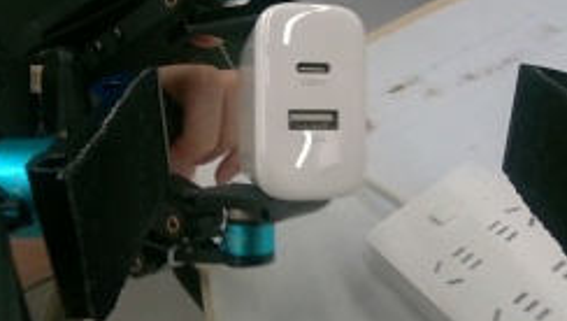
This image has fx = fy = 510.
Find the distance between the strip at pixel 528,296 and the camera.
0.232 m
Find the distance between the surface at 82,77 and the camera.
0.182 m
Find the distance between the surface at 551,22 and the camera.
0.482 m
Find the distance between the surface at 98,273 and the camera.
0.079 m
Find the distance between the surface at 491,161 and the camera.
0.359 m
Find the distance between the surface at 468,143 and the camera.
0.387 m
